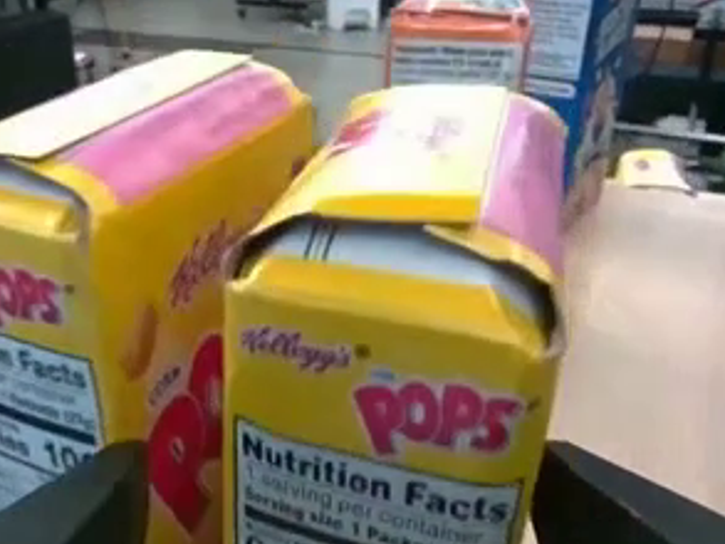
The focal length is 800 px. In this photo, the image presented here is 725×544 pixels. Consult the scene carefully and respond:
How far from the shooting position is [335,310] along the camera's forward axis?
0.277 ft

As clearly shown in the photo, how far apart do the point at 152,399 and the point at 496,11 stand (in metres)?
0.161

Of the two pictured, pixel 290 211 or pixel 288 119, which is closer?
pixel 290 211

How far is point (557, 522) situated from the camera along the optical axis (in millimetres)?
99

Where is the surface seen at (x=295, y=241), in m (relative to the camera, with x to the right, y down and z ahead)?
(-0.008, -0.003, 0.089)

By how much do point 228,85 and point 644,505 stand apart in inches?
3.81

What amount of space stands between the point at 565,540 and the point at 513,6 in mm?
177

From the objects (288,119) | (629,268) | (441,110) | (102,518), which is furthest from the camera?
(629,268)

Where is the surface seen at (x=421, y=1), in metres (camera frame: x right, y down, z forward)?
(0.016, -0.077, 0.239)

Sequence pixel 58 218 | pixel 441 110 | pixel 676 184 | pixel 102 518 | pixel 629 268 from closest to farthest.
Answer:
pixel 102 518, pixel 58 218, pixel 441 110, pixel 629 268, pixel 676 184

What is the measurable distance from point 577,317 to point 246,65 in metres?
0.211

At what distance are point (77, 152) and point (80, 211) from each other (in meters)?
0.011

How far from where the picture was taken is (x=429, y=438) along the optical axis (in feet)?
0.290

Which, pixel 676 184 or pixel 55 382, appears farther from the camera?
pixel 676 184

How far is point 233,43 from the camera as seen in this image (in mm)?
5249

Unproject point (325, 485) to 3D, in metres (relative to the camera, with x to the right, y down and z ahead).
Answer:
(-0.005, 0.026, 0.095)

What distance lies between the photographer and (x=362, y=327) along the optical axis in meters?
0.084

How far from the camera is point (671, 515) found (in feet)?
0.274

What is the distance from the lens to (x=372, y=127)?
0.116 meters

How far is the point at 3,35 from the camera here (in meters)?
3.040

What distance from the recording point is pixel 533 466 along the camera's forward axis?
89 millimetres

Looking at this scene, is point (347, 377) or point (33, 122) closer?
point (347, 377)

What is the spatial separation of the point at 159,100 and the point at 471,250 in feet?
0.219
